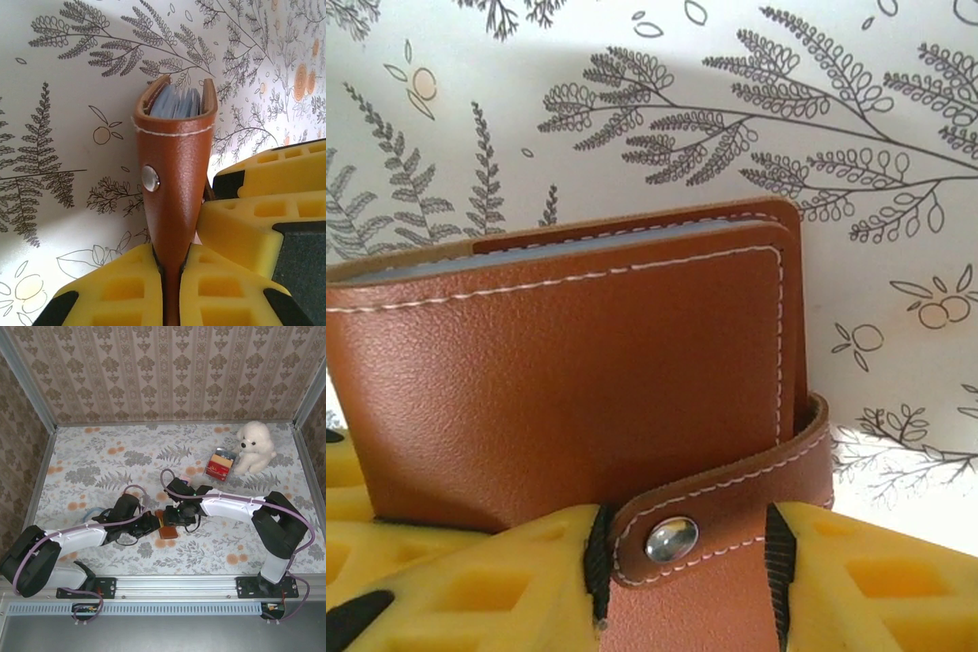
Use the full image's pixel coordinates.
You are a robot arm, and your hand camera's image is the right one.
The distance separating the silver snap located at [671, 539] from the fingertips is 0.6cm.
